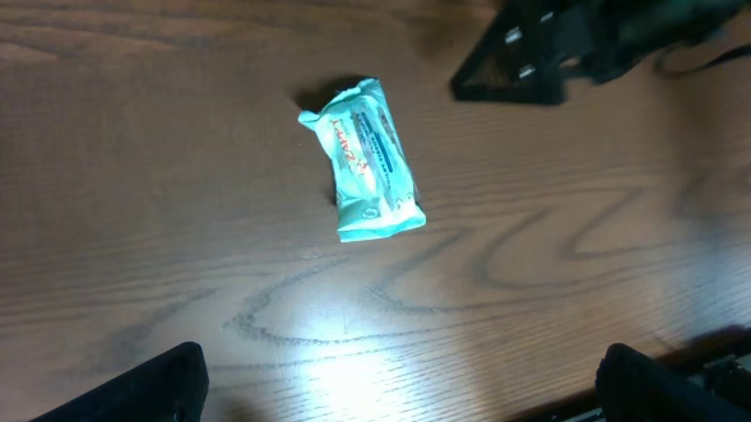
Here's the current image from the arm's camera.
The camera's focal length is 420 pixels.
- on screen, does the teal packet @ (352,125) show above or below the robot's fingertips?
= above
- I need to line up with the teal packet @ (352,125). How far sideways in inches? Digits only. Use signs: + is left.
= 1.3
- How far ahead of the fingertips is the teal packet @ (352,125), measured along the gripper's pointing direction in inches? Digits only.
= 9.0
